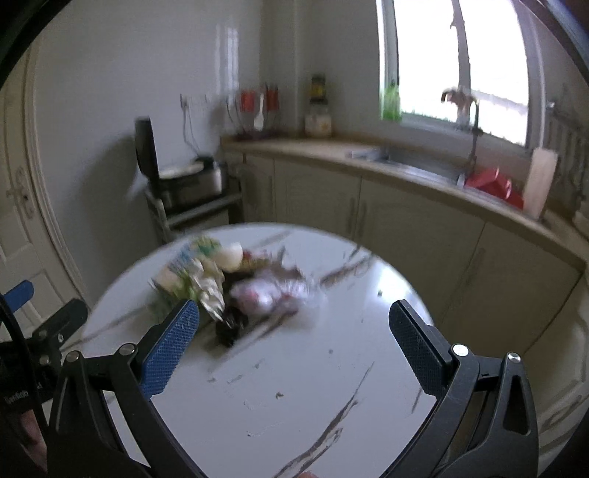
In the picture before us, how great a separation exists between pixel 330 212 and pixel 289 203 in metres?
0.216

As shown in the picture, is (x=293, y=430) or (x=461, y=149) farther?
(x=461, y=149)

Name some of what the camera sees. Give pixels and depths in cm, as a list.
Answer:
- dark scrap (230, 325): 27.2 cm
- table (295, 385): 22.4 cm
- beige counter (405, 173): 63.1 cm

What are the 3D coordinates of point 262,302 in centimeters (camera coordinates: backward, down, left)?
(-29.7, 8.7, 3.9)

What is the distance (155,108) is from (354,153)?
0.999 meters

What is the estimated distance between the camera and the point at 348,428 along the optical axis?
6.79 inches

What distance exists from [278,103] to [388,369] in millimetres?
1386

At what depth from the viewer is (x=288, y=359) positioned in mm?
256

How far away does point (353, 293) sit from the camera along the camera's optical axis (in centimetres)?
35.2

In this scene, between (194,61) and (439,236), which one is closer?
(439,236)

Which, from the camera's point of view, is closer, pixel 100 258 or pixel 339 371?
pixel 339 371

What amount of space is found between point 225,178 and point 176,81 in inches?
25.02

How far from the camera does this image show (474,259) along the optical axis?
525 millimetres

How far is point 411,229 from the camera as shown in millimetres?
657

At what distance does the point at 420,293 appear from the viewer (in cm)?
70.8

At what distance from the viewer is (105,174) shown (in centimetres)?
80.6

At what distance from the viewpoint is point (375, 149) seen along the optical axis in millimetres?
983

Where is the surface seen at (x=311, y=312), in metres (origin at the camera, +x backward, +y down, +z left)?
(-0.322, 0.110, -0.030)
